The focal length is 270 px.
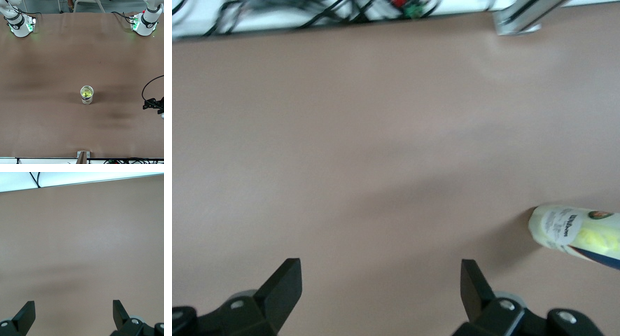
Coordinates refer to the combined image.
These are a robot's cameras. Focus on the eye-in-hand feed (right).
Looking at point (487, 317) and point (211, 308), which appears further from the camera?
point (211, 308)

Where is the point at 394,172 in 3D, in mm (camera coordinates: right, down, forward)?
(-5, 2, 420)

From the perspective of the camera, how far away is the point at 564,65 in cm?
50.8

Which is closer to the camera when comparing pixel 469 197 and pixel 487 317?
pixel 487 317

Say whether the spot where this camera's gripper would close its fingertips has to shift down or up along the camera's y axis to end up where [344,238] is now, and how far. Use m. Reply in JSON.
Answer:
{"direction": "down", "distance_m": 0.038}

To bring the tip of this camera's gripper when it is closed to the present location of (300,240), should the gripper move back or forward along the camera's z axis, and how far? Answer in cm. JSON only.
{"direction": "forward", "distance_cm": 21.8}

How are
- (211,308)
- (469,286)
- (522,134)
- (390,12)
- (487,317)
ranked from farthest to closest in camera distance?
1. (522,134)
2. (390,12)
3. (211,308)
4. (469,286)
5. (487,317)

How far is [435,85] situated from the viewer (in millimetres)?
438

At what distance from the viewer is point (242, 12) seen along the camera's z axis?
14.23 inches

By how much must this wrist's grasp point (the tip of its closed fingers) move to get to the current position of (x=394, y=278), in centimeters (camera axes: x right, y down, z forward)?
(0.5, 10.4, 25.4)

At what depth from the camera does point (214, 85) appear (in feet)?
1.17

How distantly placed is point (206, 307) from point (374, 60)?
412mm

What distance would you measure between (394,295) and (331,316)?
97mm

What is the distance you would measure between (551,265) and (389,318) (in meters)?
0.31

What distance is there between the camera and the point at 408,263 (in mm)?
424

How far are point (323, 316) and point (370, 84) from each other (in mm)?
348

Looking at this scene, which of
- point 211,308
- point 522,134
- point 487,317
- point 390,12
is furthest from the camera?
point 522,134

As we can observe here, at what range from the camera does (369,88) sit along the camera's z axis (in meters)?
0.41

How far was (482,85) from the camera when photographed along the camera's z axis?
46.1 cm

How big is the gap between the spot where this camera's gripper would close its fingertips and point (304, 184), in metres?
0.26

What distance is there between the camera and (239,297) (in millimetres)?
107

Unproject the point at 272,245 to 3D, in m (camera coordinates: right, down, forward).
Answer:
(-0.174, 0.103, 0.373)

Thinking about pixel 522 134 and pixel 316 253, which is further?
pixel 522 134

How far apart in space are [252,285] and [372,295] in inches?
6.65

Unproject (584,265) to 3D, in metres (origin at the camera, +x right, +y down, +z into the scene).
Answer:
(0.358, 0.180, 0.516)

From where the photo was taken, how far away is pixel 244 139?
36.5 centimetres

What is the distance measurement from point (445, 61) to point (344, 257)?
1.135 feet
